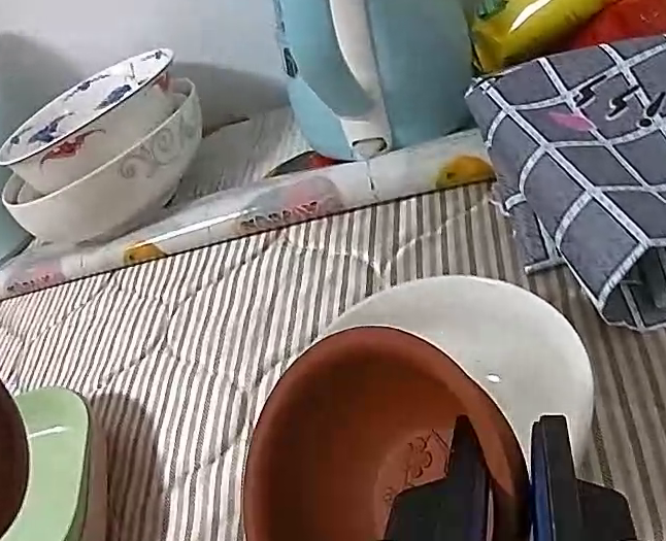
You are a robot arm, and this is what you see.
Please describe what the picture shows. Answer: The picture shows a gripper at the rim of a brown bowl that overlaps a white dish on a striped quilted cloth, with stacked bowls, a light blue jug and a grey checked cloth behind.
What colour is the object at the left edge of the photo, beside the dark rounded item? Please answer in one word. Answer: Green
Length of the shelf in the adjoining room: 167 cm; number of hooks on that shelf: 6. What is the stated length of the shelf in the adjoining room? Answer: 167 cm
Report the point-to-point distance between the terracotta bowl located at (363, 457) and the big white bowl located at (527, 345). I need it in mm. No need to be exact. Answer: 142mm.
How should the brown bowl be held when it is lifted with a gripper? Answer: Gently, by its rim
